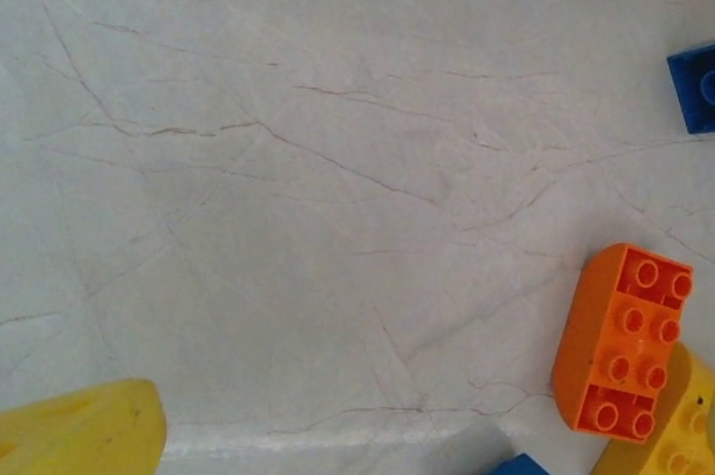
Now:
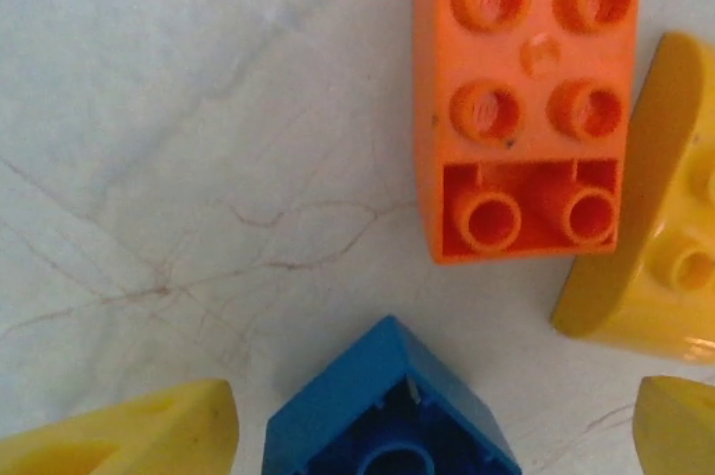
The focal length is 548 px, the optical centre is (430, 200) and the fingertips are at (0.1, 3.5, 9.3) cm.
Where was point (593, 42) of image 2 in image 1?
[660, 347]
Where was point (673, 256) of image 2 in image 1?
[669, 454]
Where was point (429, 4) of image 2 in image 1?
[600, 311]
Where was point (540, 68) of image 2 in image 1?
[639, 352]
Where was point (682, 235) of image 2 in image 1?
[674, 444]
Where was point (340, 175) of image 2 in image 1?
[518, 371]
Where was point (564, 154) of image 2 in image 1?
[637, 392]
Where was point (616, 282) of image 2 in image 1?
[637, 462]
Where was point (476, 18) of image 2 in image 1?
[622, 326]
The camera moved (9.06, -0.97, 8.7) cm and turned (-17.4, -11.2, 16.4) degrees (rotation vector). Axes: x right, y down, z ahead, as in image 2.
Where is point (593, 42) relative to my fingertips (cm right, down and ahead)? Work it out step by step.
Match in image 1: (660, 347)
Lens distortion: small
Without the rotation = (660, 347) rotated by (17.4, 11.2, -16.4) degrees = (805, 92)
Shift in x = 805 − 593 = 212 px
Pixels from centre = 805 − 430 = 375 px
Depth = (focal length × move right − pixels from centre × move ahead) / shift = (548 × 9.06 − 375 × 8.7) / 212 = (4964.88 − 3262.5) / 212 = 1702.38 / 212 = 8.0 cm
Right of the camera = (x − centre x) × depth / focal length = (593 − 430) × 8.0 / 548 = 2.4 cm
Down from the camera = (y − centre y) × depth / focal length = (42 − 200) × 8.0 / 548 = -2.3 cm
Offset = (right, down, depth) − fingertips = (2.4, -2.3, 8.0) − (0.1, 3.5, 9.3) = (2.3, -5.8, -1.3) cm
Between the fingers? no
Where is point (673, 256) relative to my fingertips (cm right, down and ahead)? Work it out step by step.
Match in image 1: (669, 454)
Lens distortion: small
Without the rotation = (669, 454) rotated by (17.4, 11.2, -16.4) degrees = (829, 197)
Shift in x = 829 − 673 = 156 px
Pixels from centre = 829 − 430 = 399 px
Depth = (focal length × move right − pixels from centre × move ahead) / shift = (548 × 9.06 − 399 × 8.7) / 156 = (4964.88 − 3471.3) / 156 = 1493.58 / 156 = 9.6 cm
Right of the camera = (x − centre x) × depth / focal length = (673 − 430) × 9.6 / 548 = 4.3 cm
Down from the camera = (y − centre y) × depth / focal length = (256 − 200) × 9.6 / 548 = 1.0 cm
Offset = (right, down, depth) − fingertips = (4.3, 1.0, 9.6) − (0.1, 3.5, 9.3) = (4.2, -2.5, 0.3) cm
Between the fingers? no
